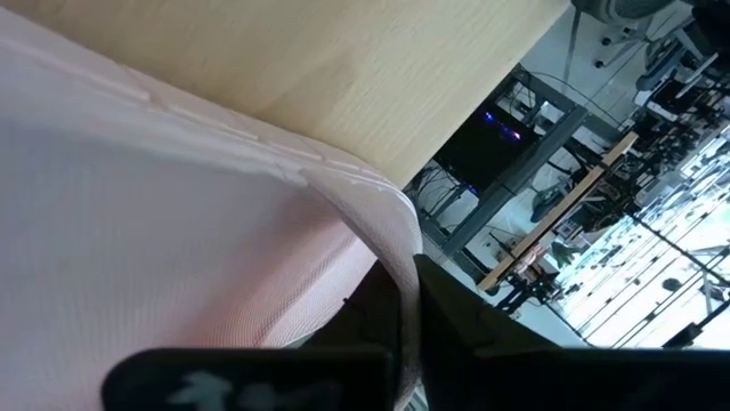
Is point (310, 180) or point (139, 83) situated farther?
point (310, 180)

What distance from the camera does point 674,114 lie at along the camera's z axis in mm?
3472

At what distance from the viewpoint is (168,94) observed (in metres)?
0.077

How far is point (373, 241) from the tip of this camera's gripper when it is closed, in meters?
0.022

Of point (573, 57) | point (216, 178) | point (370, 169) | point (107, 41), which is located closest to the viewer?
point (107, 41)

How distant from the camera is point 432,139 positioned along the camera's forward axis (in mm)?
182

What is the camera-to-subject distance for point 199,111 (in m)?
0.080

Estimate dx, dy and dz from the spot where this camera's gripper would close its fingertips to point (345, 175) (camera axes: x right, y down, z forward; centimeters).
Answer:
(-1.7, -2.8, 0.4)

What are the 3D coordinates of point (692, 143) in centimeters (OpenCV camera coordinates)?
(305.3, -60.5, 341.8)

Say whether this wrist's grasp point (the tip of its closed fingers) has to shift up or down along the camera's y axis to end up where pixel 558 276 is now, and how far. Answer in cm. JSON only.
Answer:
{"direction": "down", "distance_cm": 44.6}

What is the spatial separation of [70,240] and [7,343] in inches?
1.39

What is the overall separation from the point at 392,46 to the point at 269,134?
0.051m

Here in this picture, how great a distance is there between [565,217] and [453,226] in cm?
70.4

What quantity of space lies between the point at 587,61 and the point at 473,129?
185.0 cm

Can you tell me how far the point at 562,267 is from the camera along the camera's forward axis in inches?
92.51

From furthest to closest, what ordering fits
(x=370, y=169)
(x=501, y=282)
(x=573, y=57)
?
(x=573, y=57)
(x=501, y=282)
(x=370, y=169)

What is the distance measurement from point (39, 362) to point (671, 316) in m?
3.354

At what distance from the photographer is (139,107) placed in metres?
0.069

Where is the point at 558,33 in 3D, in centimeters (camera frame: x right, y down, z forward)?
(129.3, -117.5, 246.8)

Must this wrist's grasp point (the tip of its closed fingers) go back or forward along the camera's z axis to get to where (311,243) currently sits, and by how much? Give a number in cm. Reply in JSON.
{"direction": "forward", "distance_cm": 2.6}

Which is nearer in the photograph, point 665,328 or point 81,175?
point 81,175

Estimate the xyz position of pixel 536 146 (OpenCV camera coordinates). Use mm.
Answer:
(1003, -361, 2169)

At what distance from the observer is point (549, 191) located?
2.788m

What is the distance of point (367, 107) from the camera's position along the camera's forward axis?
0.132m

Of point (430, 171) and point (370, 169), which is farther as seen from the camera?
point (430, 171)

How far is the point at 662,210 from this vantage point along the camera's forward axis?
2.880 m

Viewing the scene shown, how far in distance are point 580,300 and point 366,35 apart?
3.182 meters
